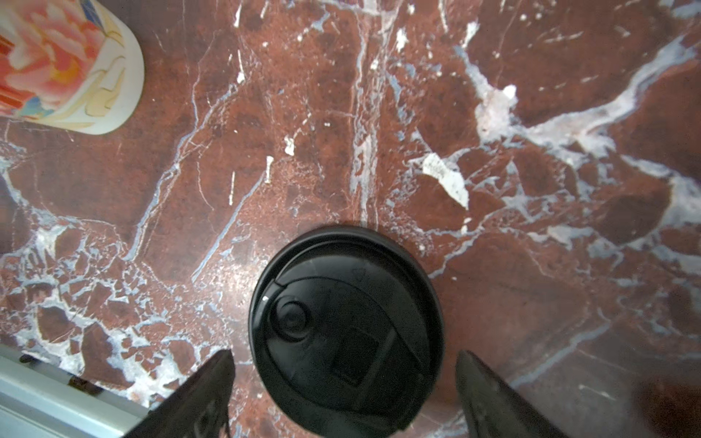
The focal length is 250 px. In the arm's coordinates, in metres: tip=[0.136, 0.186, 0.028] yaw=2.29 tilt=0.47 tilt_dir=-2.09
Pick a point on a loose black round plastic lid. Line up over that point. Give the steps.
Loose black round plastic lid: at (345, 322)
Where the gripper would land: (346, 353)
Gap right in the image: about -0.001 m
Gap up in the image: about 0.011 m
Image right, in the arm's axes = (cos(yaw), sin(yaw)) = (cos(2.29), sin(2.29)) = (-0.659, 0.752)
Image up, in the arm's axes = (-sin(yaw), cos(yaw)) = (-0.752, -0.659)
Move = gap right * image right + gap up * image up = -0.001 * (-0.659, 0.752) + 0.011 * (-0.752, -0.659) = (-0.008, -0.008) m
New position = tip + move = (0.136, 0.186) + (-0.008, -0.008) = (0.128, 0.178) m
Distance to move = sqrt((-0.008)^2 + (-0.008)^2) = 0.011 m
Lined up to begin with (within 0.02 m)? 0.011 < 0.02, so yes
